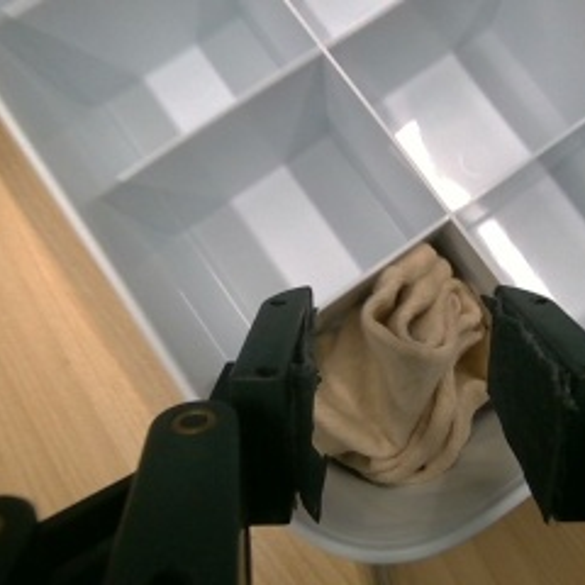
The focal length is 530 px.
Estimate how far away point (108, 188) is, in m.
0.15
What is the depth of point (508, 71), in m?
0.21
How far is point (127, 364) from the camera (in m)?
0.20
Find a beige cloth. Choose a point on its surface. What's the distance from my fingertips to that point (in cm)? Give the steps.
Where the fingertips would meet: at (399, 323), depth ≈ 11.2 cm
Beige cloth: at (403, 359), depth ≈ 13.6 cm
Forward = object depth - fingertip depth = 13.6 - 11.2 = 2.4 cm
Right of the fingertips ≈ 0.3 cm
Down from the fingertips ≈ 1.1 cm
Straight-line distance = sqrt(forward^2 + right^2 + down^2) = sqrt(2.4^2 + 0.3^2 + 1.1^2) = 2.7 cm
